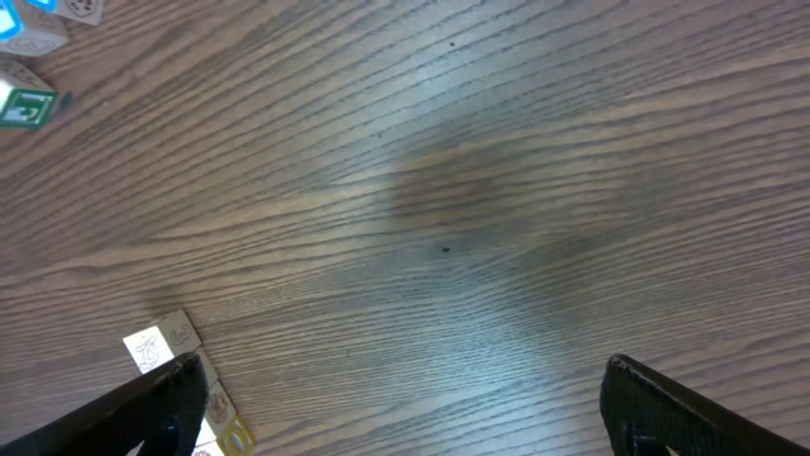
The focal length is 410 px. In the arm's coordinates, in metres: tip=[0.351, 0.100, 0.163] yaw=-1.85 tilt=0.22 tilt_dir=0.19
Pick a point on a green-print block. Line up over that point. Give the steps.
Green-print block: at (29, 103)
Going straight down, the gripper lands at: (429, 219)
Offset right in the image: about -0.255 m
Offset up in the image: about 0.072 m
Image right, in the arm's axes = (cos(yaw), sin(yaw)) = (cos(-1.85), sin(-1.85)) = (-0.276, -0.961)
Image up, in the arm's axes = (-sin(yaw), cos(yaw)) = (0.961, -0.276)
Move = offset right * image right + offset up * image up = -0.255 * (-0.276, -0.961) + 0.072 * (0.961, -0.276) = (0.140, 0.225) m
New position = tip + move = (0.351, 0.100) + (0.140, 0.225) = (0.491, 0.325) m
Distance to move = sqrt(0.140^2 + 0.225^2) = 0.265 m
Lined up to begin with (within 0.02 m)? 0.265 >= 0.02, so no
